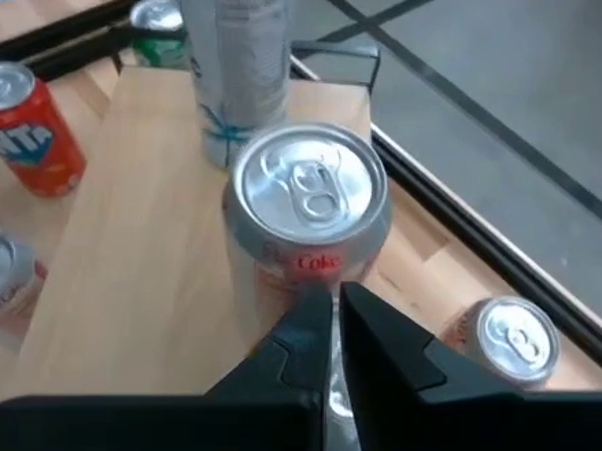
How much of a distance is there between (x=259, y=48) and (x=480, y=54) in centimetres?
199.0

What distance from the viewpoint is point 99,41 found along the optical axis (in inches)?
21.91

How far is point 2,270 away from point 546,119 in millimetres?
1921

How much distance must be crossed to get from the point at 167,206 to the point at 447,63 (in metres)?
1.859

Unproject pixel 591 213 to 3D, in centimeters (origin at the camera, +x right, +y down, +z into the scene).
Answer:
(101.6, -4.3, 154.3)

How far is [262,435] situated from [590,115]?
214.6cm

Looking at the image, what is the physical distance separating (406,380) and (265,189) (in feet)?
0.336

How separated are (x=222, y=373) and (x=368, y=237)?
13.2cm

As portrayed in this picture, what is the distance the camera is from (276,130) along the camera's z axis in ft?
0.547

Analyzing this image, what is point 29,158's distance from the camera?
1.294 ft

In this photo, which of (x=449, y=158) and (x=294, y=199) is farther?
(x=449, y=158)

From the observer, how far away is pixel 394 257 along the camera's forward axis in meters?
0.446

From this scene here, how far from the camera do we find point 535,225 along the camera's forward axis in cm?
150.2

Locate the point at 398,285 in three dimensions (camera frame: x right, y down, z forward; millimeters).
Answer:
(94, 58, 429)

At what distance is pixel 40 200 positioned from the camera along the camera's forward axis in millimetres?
449

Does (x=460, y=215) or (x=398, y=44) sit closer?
(x=460, y=215)

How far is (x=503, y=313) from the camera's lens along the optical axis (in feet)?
0.970

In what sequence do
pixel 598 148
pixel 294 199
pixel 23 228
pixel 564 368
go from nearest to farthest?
pixel 294 199 < pixel 564 368 < pixel 23 228 < pixel 598 148

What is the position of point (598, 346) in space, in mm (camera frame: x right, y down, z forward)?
(272, 110, 403)

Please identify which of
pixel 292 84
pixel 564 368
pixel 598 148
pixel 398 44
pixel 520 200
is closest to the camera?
pixel 292 84

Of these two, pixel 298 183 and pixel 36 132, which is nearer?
pixel 298 183

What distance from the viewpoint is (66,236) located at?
0.273 m

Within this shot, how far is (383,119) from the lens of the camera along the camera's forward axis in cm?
168.6
